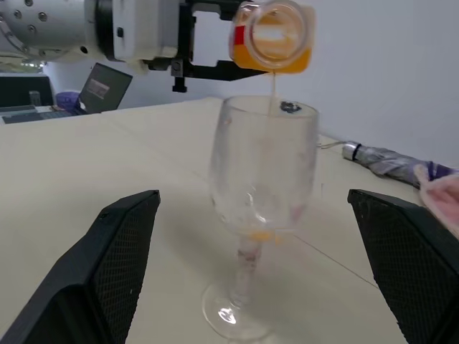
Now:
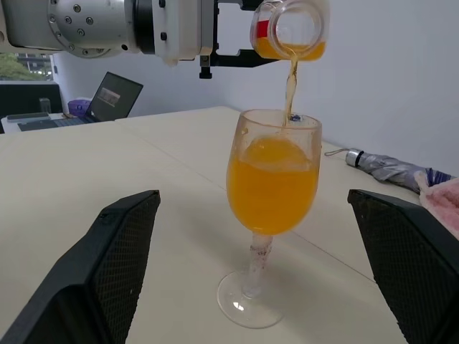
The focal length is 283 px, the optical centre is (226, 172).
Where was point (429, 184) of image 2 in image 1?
[430, 178]
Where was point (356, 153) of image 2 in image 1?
[354, 146]
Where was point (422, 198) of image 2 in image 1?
[422, 193]
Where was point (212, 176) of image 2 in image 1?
[202, 171]
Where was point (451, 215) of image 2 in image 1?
[453, 211]
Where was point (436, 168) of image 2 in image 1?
[437, 161]
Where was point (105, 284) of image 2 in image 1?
on the gripper
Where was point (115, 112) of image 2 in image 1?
[105, 105]
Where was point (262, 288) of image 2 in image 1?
[251, 295]
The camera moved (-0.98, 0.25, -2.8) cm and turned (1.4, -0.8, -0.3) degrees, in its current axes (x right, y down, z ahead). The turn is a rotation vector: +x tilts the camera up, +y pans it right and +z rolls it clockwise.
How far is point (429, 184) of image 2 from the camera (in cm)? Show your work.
In image 1: (430, 178)
Lens distortion: small
Without the rotation = (430, 178) rotated by (-1.4, 0.8, 0.3) degrees = (436, 186)
Parallax in x = 436 − 429 = 7 px, too small to triangulate
Depth ≈ 48.3 cm
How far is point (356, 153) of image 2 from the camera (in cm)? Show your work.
In image 1: (354, 146)
Lens distortion: small
Without the rotation = (354, 146) rotated by (-1.4, 0.8, 0.3) degrees = (359, 153)
Parallax in x = 359 − 356 = 3 px, too small to triangulate
Depth ≈ 58.7 cm
